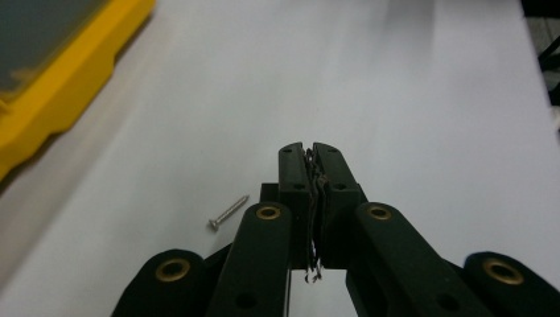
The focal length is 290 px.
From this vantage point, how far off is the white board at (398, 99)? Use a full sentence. In this image, the depth of the white board at (398, 99) is roughly 19.6 cm.
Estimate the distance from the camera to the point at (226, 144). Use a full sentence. The camera depth at the point at (226, 144) is 17.0 cm.
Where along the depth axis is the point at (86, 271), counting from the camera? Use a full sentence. Seen from the camera, the point at (86, 271) lies at a depth of 13.1 cm.
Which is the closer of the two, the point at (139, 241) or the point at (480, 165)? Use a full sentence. In the comparison between the point at (139, 241) and the point at (480, 165), the closer to the camera is the point at (139, 241).
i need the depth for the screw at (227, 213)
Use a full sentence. In this image, the depth of the screw at (227, 213) is roughly 14.8 cm.
